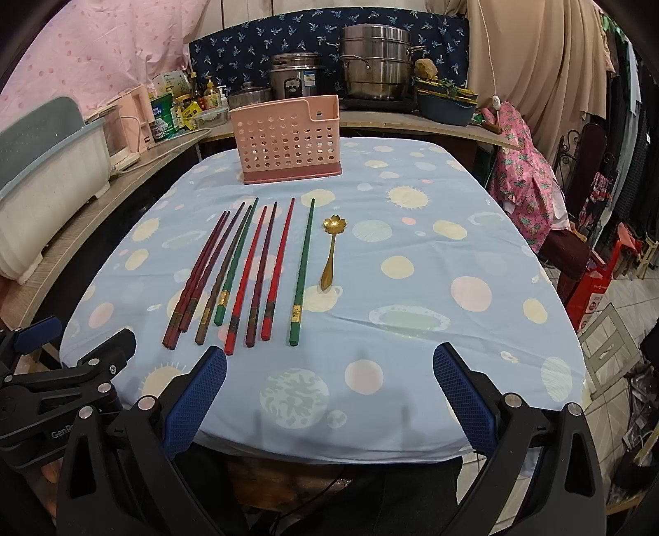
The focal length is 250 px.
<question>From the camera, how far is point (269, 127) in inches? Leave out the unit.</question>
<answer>14.5</answer>
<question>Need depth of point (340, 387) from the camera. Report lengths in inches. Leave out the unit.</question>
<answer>7.2</answer>
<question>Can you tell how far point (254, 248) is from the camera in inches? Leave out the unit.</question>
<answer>11.9</answer>
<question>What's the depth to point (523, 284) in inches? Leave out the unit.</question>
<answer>9.4</answer>
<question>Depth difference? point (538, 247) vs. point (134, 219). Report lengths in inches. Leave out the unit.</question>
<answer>8.3</answer>
